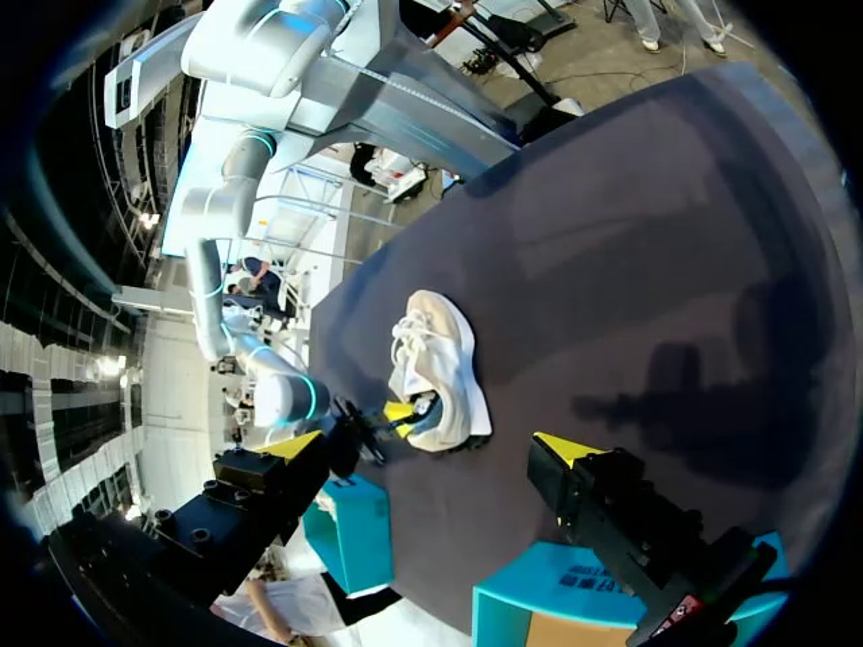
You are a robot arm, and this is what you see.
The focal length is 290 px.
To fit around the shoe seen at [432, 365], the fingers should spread 5 inches.
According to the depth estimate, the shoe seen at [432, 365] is 16 inches from the camera.
